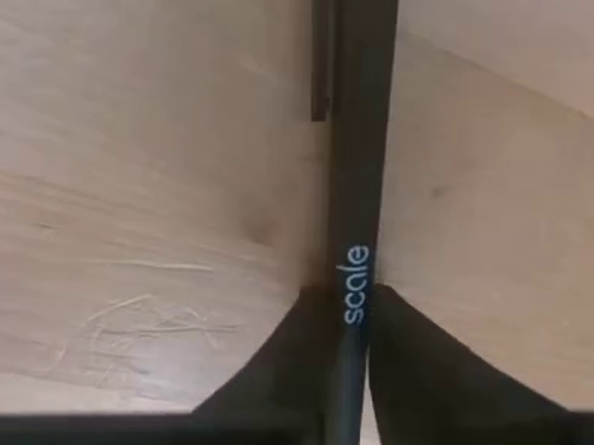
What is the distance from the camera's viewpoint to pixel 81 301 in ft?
0.289

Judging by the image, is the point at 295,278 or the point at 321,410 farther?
the point at 295,278

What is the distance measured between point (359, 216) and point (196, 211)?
0.092 ft

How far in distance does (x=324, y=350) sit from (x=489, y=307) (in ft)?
0.166

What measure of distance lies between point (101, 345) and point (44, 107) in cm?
4.5

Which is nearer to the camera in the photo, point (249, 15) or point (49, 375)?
point (249, 15)

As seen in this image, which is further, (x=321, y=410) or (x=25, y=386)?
(x=25, y=386)

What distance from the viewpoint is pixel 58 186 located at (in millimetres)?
79

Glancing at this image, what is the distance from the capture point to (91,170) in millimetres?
78

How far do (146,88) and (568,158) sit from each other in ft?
0.252

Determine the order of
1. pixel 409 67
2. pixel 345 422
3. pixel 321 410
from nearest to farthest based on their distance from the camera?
pixel 321 410, pixel 409 67, pixel 345 422

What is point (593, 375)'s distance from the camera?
0.122m

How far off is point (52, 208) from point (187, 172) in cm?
2.2

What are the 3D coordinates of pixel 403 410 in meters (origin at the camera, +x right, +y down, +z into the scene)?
(0.015, 0.027, 0.069)

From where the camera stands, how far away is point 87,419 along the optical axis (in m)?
0.035

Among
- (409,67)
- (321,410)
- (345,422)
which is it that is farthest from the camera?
(345,422)

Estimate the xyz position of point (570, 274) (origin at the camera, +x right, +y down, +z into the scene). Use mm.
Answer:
(59, 11, 105)

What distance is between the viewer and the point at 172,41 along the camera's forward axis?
0.072 meters

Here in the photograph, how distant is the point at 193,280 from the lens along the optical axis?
0.090 meters

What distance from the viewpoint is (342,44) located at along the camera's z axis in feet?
0.244

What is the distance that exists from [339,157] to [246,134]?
0.61 inches

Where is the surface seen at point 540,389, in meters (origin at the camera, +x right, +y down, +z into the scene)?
(0.060, 0.041, 0.120)

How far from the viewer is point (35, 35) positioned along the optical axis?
0.226 ft
